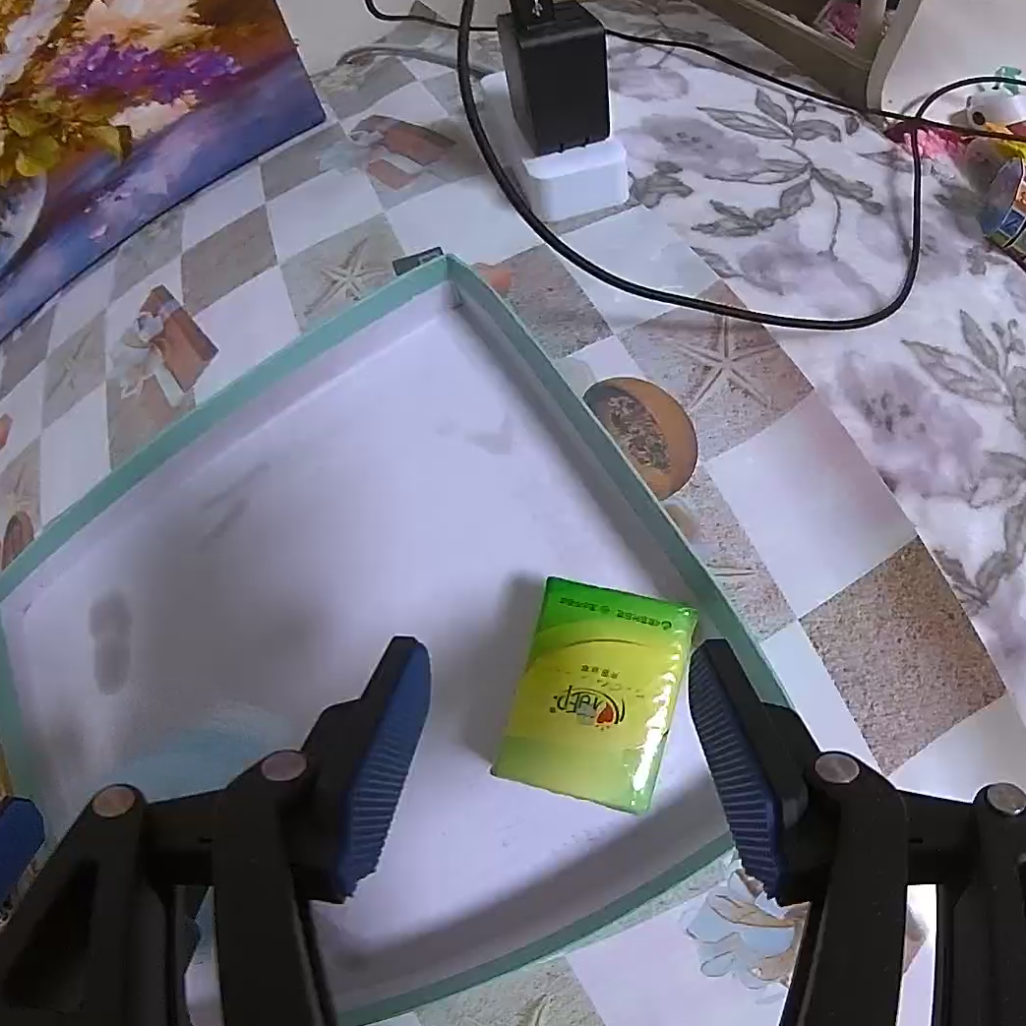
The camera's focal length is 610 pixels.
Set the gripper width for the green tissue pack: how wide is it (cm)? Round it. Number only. 4
